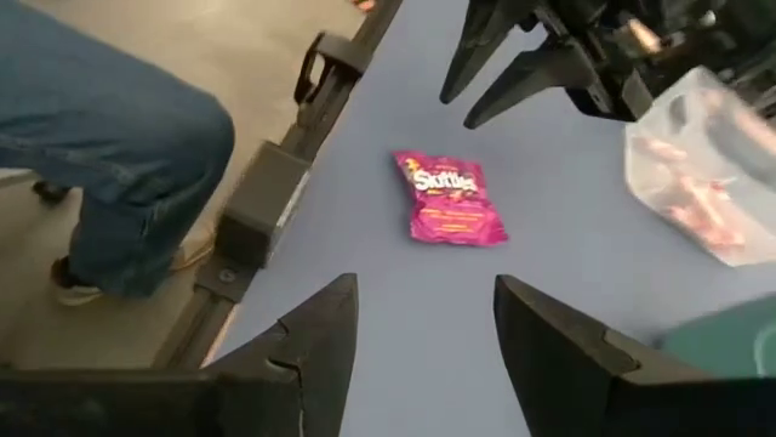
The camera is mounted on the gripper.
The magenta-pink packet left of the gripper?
No
